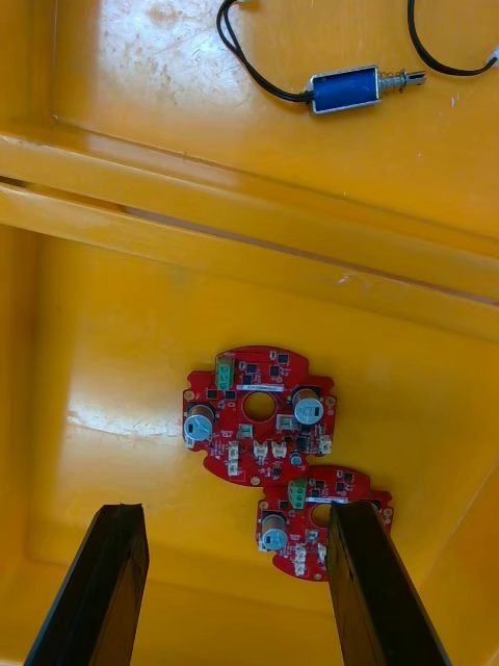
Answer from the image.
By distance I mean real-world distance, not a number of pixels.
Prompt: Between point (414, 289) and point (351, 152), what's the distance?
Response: Around 83 mm

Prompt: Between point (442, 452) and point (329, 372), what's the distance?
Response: Around 95 mm

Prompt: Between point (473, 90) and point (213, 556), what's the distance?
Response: Around 329 mm

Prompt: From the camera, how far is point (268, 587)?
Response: Around 311 mm

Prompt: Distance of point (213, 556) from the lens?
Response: Around 301 mm

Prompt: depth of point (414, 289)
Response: Around 156 mm

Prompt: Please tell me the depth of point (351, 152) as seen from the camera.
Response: Around 198 mm

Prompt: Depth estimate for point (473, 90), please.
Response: Around 187 mm

